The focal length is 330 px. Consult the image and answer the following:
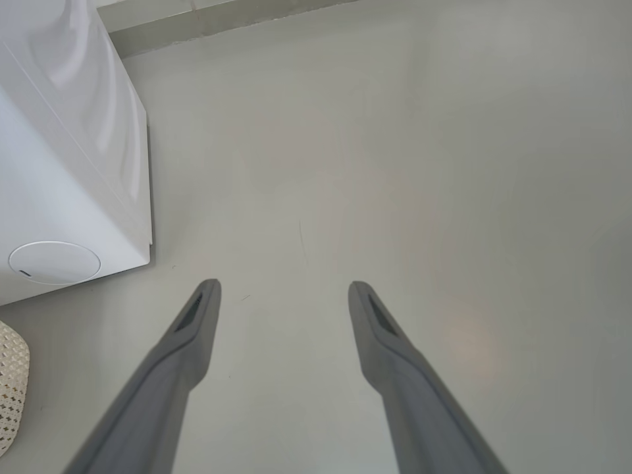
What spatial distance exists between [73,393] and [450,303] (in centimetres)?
48.8

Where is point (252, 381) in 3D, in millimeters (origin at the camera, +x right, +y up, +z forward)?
(-74, -171, 373)

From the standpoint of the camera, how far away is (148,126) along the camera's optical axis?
2.141 feet

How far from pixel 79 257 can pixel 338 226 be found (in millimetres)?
363

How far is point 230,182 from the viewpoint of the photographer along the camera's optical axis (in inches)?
21.74

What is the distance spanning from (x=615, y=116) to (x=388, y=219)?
46.1 cm

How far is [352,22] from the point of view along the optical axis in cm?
85.6

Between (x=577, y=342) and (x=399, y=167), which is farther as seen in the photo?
(x=399, y=167)

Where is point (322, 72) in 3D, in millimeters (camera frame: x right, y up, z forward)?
(14, 373, 730)

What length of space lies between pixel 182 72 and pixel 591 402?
95.1 centimetres

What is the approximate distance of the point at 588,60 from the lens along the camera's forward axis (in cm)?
69.7

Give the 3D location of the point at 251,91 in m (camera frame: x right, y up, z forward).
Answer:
(-0.142, 0.326, 0.705)

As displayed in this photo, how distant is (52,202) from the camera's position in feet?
1.012

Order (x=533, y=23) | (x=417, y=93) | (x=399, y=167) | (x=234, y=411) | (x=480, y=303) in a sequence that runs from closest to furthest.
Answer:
(x=234, y=411)
(x=480, y=303)
(x=399, y=167)
(x=417, y=93)
(x=533, y=23)

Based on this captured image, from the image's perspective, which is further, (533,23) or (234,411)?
(533,23)

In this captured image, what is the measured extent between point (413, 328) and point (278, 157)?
1.177 feet

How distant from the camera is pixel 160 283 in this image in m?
0.448

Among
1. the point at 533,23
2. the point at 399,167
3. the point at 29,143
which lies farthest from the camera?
the point at 533,23

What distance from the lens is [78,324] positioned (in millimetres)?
416

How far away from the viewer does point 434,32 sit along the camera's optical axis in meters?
0.797

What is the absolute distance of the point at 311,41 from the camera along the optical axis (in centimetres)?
80.9

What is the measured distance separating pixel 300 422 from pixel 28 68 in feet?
1.463

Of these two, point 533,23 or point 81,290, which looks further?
point 533,23
